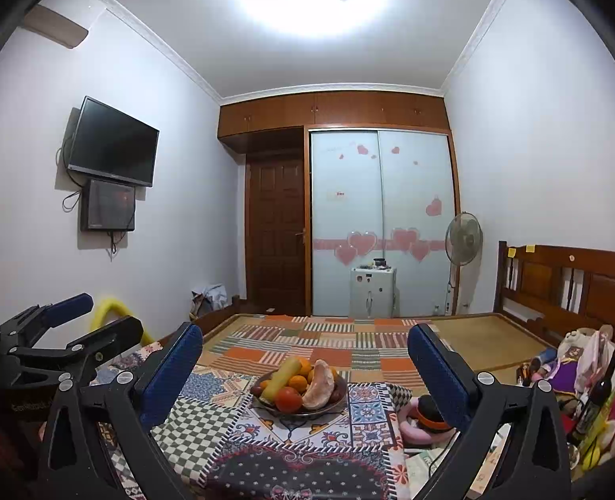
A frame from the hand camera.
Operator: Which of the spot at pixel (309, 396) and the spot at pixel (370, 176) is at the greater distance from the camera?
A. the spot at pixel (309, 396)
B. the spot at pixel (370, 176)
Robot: B. the spot at pixel (370, 176)
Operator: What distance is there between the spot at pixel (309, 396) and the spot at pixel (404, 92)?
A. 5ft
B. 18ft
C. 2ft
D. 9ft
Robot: D. 9ft
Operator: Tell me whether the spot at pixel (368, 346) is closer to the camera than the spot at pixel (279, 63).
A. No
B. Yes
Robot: B. Yes
